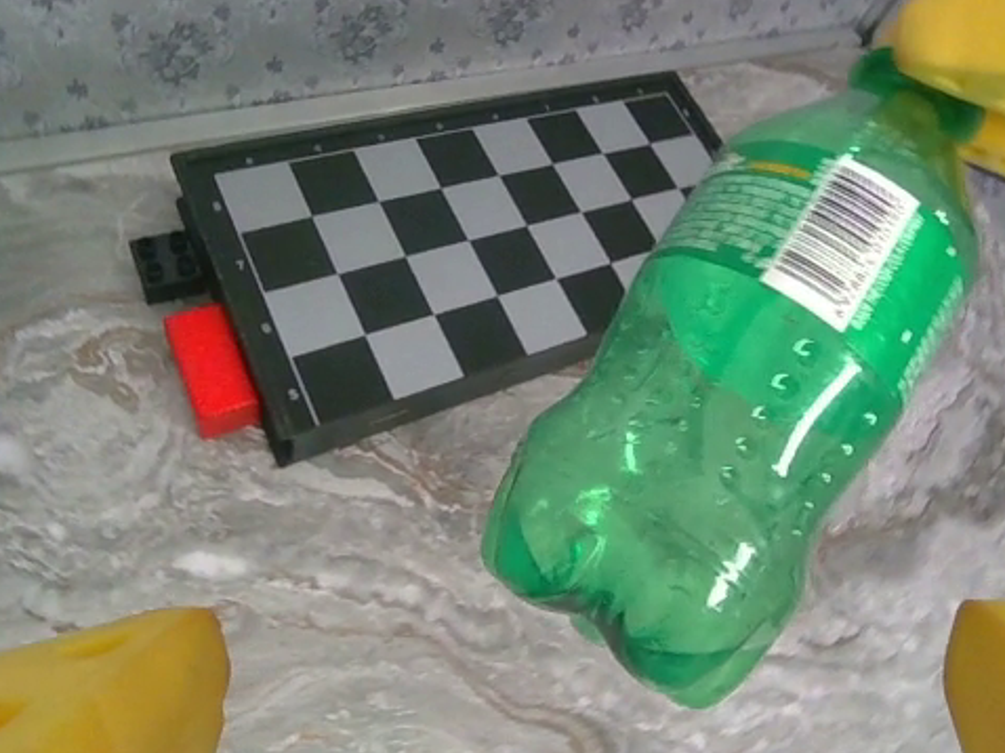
1. Would cropping away the left half of the photo leave the green bottle at column 751, row 404 in it?
yes
2. Would pulling the green bottle at column 751, row 404 to the left bring it closer to the centre of the photo?
yes
